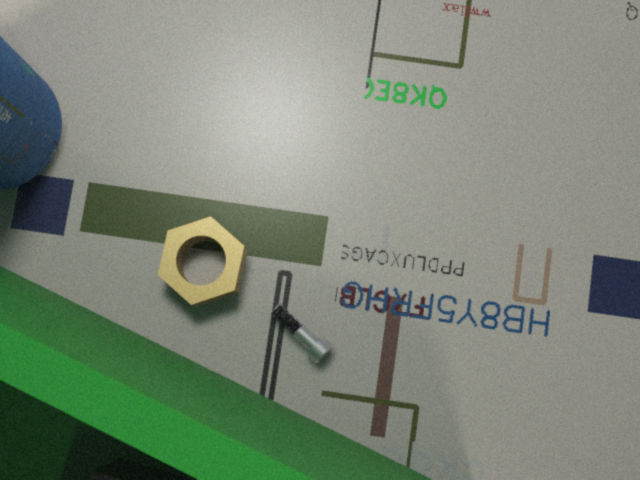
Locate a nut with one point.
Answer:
(181, 246)

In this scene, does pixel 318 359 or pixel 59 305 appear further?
pixel 318 359

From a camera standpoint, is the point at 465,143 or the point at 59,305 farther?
the point at 465,143

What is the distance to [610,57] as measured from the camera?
1.550 ft

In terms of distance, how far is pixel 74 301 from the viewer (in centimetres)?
45.6

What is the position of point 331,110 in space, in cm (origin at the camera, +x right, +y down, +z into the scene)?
(0.6, -6.8, 46.9)

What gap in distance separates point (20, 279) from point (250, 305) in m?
0.113

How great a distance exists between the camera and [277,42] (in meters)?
0.474

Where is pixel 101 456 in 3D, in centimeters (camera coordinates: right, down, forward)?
(-10.8, 10.7, 44.2)

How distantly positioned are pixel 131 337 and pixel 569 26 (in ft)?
0.913

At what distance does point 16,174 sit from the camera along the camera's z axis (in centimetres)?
44.1

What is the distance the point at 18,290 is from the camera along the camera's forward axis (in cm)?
36.2

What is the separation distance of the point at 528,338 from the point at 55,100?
270 millimetres

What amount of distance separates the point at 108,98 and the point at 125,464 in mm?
188

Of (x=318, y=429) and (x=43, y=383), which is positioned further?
(x=318, y=429)

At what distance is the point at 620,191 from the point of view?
18.22 inches

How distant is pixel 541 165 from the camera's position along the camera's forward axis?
0.465 meters

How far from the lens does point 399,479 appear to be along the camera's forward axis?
0.351 meters
